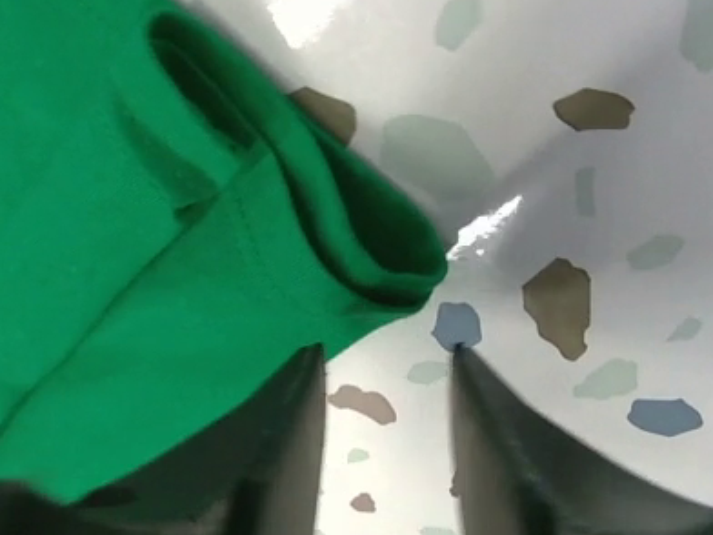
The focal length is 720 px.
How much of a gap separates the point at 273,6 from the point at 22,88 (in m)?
0.071

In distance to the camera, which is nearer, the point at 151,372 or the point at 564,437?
the point at 564,437

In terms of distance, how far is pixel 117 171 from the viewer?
17.2 centimetres

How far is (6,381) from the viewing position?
23.6cm

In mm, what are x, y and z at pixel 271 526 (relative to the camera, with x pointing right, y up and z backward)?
(-9, -27, -75)

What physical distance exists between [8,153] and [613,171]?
14.7 cm

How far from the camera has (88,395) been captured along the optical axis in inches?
8.95

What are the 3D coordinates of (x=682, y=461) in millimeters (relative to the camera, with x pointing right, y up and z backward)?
(78, -46, -166)

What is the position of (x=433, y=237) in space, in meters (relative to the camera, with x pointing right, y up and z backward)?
(0.017, 0.006, -0.152)

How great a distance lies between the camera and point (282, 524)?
0.082 metres

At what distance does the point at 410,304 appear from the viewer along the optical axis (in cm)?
15.8

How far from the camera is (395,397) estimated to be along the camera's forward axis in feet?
0.619

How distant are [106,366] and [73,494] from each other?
0.081 metres

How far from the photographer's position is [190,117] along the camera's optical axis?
0.151 metres

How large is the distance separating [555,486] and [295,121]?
0.315 ft

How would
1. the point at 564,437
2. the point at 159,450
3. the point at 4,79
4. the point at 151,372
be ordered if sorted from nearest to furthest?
the point at 564,437, the point at 4,79, the point at 151,372, the point at 159,450

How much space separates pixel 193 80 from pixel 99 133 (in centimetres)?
3.4

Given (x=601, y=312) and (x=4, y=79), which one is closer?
(x=601, y=312)

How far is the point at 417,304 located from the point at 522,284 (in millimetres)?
23

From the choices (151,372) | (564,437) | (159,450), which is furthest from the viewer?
(159,450)

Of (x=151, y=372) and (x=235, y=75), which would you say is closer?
(x=235, y=75)

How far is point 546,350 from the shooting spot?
16.2 centimetres

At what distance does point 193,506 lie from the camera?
66 mm
